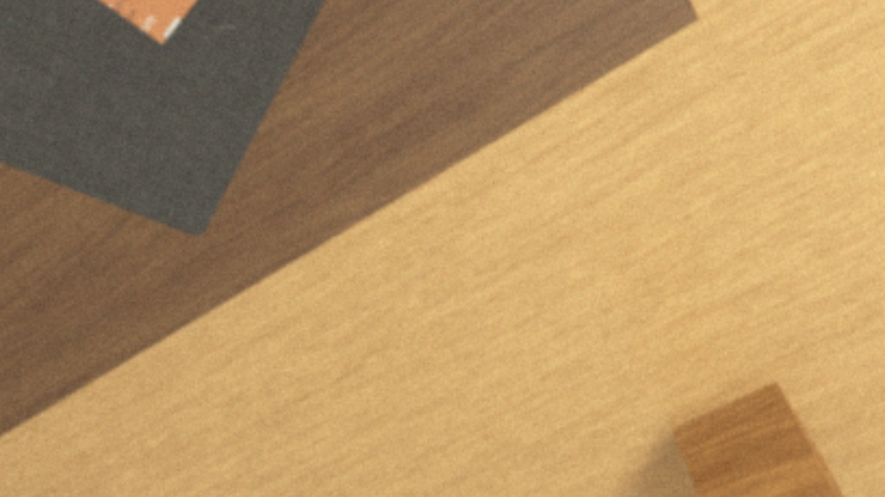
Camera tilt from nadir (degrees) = 38
